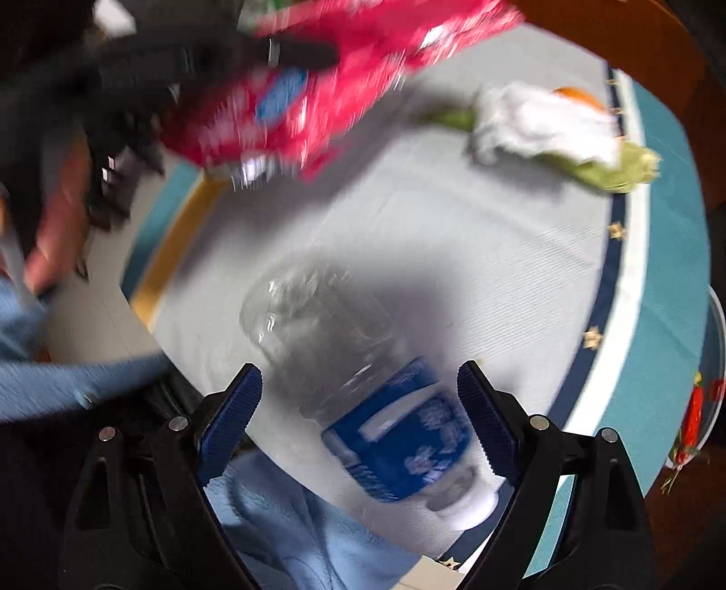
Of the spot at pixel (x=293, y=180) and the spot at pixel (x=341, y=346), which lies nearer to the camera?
The spot at pixel (x=341, y=346) is closer.
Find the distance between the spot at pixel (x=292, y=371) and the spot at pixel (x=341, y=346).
Around 3.7 cm, point to point.
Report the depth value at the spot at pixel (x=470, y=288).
I'd estimate 15.7 cm.
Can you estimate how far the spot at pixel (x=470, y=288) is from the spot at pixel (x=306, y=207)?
My estimate is 12.7 cm.
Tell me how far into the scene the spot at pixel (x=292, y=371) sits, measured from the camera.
17.1 cm from the camera.
